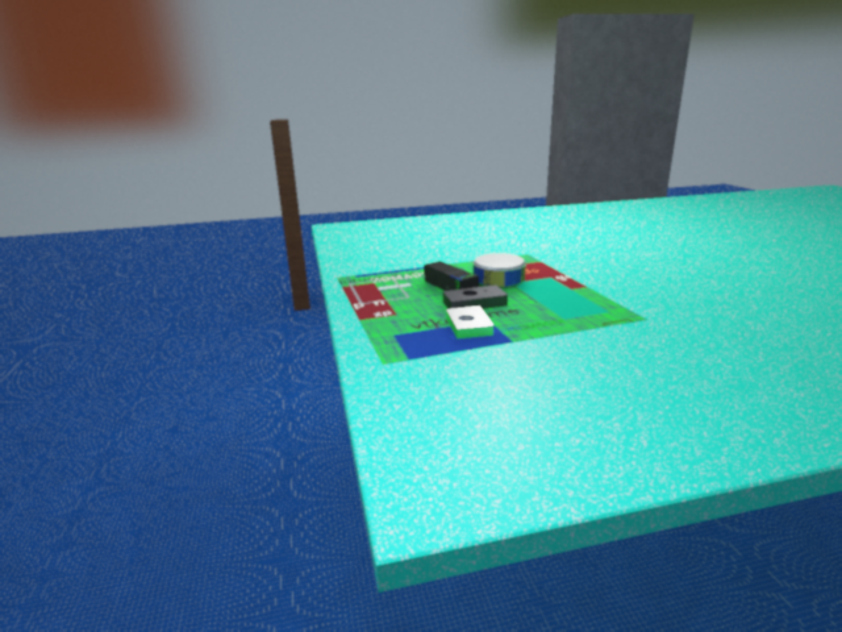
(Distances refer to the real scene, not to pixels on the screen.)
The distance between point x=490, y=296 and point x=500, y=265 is 9.7 centimeters.
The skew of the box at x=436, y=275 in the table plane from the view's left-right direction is 57 deg.
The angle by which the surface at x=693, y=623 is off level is 0 deg.
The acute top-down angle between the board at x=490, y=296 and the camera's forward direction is 76 deg.
